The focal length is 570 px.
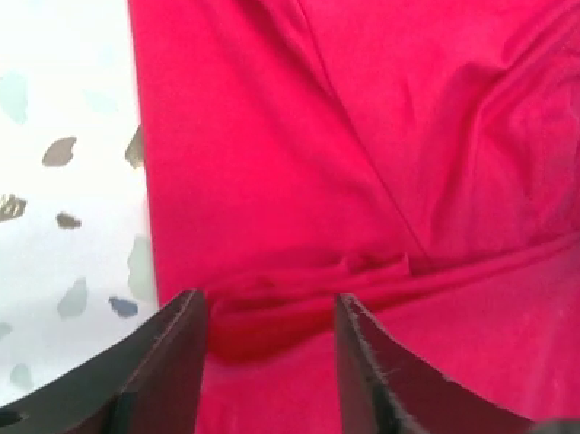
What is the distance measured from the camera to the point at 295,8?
209 millimetres

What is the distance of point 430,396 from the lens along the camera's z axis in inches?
3.18

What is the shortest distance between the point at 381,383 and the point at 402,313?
150mm

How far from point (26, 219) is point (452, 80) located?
17.3cm

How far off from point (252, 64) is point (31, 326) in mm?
127

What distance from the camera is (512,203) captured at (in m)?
0.243

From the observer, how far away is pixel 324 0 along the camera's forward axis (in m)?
0.217

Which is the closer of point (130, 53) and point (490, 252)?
point (130, 53)

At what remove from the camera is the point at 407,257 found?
0.230m

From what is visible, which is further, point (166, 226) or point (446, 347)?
point (446, 347)

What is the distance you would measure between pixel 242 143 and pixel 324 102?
0.119 ft

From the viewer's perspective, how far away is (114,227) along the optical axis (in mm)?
214

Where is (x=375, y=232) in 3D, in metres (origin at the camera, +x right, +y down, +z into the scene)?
(0.035, 0.006, 0.231)

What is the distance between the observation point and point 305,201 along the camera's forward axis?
227mm

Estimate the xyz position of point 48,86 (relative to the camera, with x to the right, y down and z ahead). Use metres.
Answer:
(-0.088, -0.048, 0.208)

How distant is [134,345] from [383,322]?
0.470 ft

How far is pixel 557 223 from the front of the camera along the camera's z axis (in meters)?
0.250

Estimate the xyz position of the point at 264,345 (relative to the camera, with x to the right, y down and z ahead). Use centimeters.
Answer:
(-1.0, 5.0, 22.0)

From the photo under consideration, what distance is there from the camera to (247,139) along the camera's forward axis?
22.1cm

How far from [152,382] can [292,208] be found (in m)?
0.141

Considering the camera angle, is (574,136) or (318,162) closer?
(318,162)
